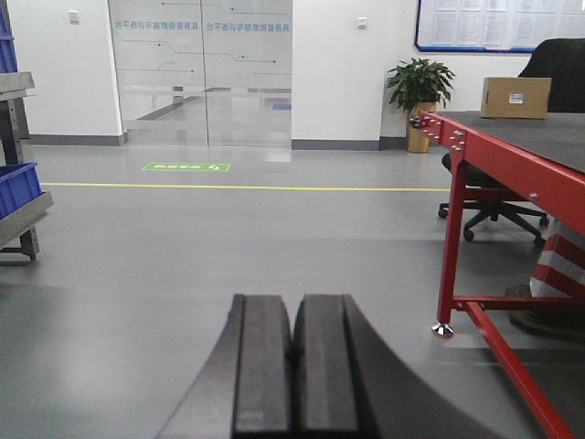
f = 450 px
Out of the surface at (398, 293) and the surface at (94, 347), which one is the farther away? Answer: I think the surface at (398, 293).
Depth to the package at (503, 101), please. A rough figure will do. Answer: 1.8 meters.
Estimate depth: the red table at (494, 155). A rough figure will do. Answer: 1.3 meters or so.
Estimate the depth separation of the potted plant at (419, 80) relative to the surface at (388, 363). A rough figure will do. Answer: The potted plant at (419, 80) is 4.3 meters farther back.
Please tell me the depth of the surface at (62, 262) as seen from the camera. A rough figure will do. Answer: Somewhere near 2.2 meters.
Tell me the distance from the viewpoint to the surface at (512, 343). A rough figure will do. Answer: The camera is 1.6 meters from the surface at (512, 343).
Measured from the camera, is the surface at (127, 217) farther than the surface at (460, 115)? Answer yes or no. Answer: yes
